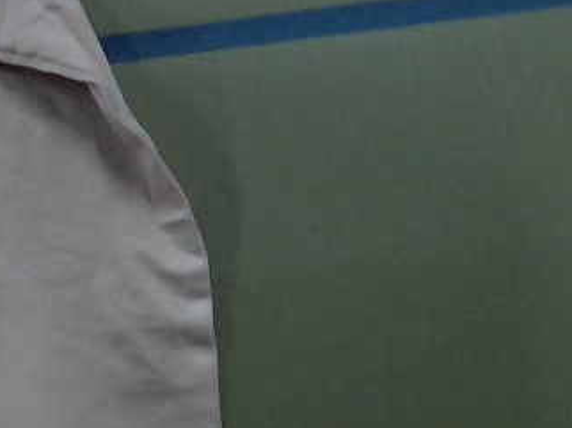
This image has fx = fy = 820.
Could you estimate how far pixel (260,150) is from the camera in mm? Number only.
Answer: 265
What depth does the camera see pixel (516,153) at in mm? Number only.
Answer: 266
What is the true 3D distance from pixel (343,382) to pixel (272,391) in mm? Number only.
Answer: 22
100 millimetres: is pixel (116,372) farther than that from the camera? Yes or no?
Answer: yes
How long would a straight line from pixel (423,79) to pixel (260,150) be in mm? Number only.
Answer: 56
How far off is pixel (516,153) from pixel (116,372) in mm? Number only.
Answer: 143
